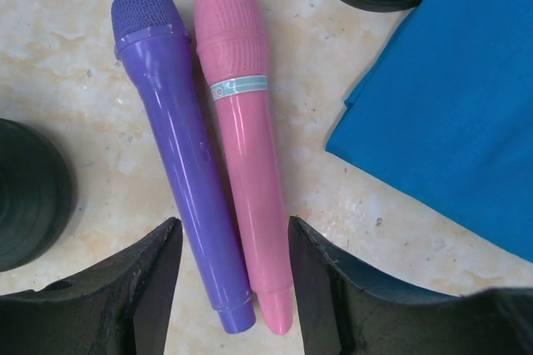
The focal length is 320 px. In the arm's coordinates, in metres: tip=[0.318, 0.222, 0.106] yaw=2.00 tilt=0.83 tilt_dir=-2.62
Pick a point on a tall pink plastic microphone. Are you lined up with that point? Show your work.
Tall pink plastic microphone: pixel (231, 37)
Spot straight below the gripper: (245, 207)
Error right in the image ≈ -0.008 m
Error up in the image ≈ 0.101 m
Image right, in the arm's axes = (cos(yaw), sin(yaw)) = (cos(2.00), sin(2.00)) = (-0.416, 0.909)
Image up, in the arm's axes = (-sin(yaw), cos(yaw)) = (-0.909, -0.416)
Move = error right × image right + error up × image up = -0.008 × (-0.416, 0.909) + 0.101 × (-0.909, -0.416) = (-0.088, -0.049) m
Goal = tip + move = (0.318, 0.222) + (-0.088, -0.049) = (0.230, 0.173) m
Length of the move = √((-0.088)² + (-0.049)²) = 0.101 m
Lined up (within 0.02 m)? 0.101 ≥ 0.02, so no
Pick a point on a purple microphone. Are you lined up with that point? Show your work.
Purple microphone: pixel (152, 40)
Spot straight below the gripper: (245, 207)
Error right in the image ≈ -0.054 m
Error up in the image ≈ 0.099 m
Image right, in the arm's axes = (cos(yaw), sin(yaw)) = (cos(2.00), sin(2.00)) = (-0.416, 0.909)
Image up, in the arm's axes = (-sin(yaw), cos(yaw)) = (-0.909, -0.416)
Move = error right × image right + error up × image up = -0.054 × (-0.416, 0.909) + 0.099 × (-0.909, -0.416) = (-0.068, -0.090) m
Goal = tip + move = (0.318, 0.222) + (-0.068, -0.090) = (0.250, 0.132) m
Length of the move = √((-0.068)² + (-0.090)²) = 0.113 m
Lined up (within 0.02 m)? 0.113 ≥ 0.02, so no
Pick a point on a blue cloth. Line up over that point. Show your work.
Blue cloth: pixel (447, 129)
Spot straight below the gripper: (245, 207)
Error right in the image ≈ 0.128 m
Error up in the image ≈ 0.051 m
Image right, in the arm's axes = (cos(yaw), sin(yaw)) = (cos(2.00), sin(2.00)) = (-0.416, 0.909)
Image up, in the arm's axes = (-sin(yaw), cos(yaw)) = (-0.909, -0.416)
Move = error right × image right + error up × image up = 0.128 × (-0.416, 0.909) + 0.051 × (-0.909, -0.416) = (-0.100, 0.095) m
Goal = tip + move = (0.318, 0.222) + (-0.100, 0.095) = (0.218, 0.317) m
Length of the move = √((-0.100)² + 0.095²) = 0.138 m
Lined up already (within 0.02 m)? 0.138 ≥ 0.02, so no
